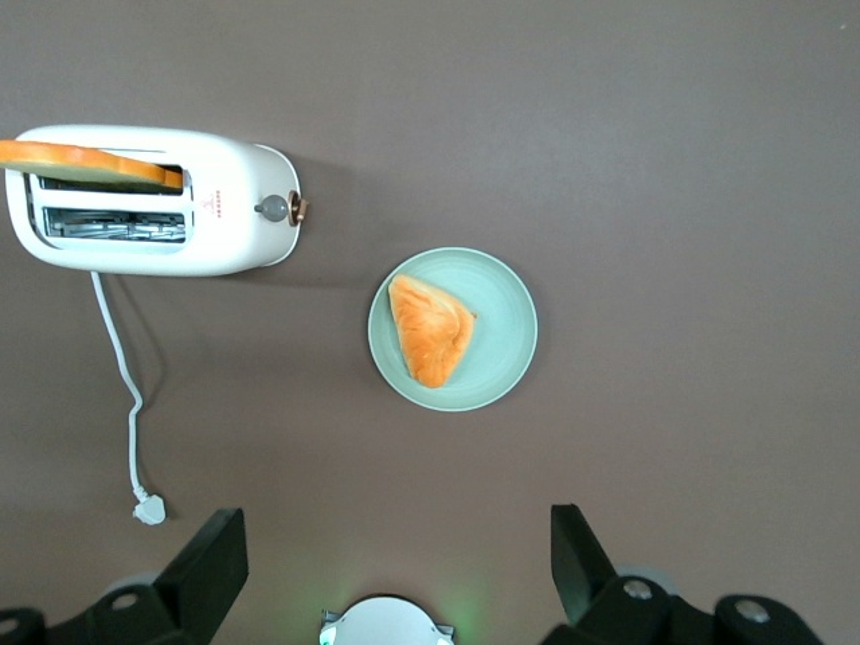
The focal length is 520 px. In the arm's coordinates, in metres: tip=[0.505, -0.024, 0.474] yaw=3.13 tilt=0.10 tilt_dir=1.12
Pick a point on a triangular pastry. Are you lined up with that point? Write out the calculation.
Triangular pastry: at (434, 323)
Where the gripper would land: (445, 284)
Offset right in the picture ≈ -0.013 m
Offset up in the picture ≈ -0.038 m
Picture right, in the arm's axes = (cos(yaw), sin(yaw)) = (cos(3.13), sin(3.13)) = (-1.000, 0.012)
Picture up, in the arm's axes = (-sin(yaw), cos(yaw)) = (-0.012, -1.000)
Move = offset right * picture right + offset up * picture up = -0.013 * (-1.000, 0.012) + (-0.038) * (-0.012, -1.000) = (0.013, 0.038) m
Goal = tip + move = (0.505, -0.024) + (0.013, 0.038) = (0.518, 0.014) m
Length of the move = sqrt(0.013^2 + 0.038^2) = 0.040 m
Lined up (within 0.02 m)? 0.040 >= 0.02, so no
